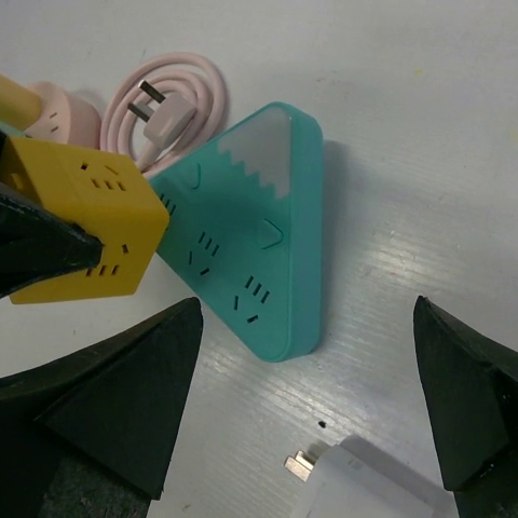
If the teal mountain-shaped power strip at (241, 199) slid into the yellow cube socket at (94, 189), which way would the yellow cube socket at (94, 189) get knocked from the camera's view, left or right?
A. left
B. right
A
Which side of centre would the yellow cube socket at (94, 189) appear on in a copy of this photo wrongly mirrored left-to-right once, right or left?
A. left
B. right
B
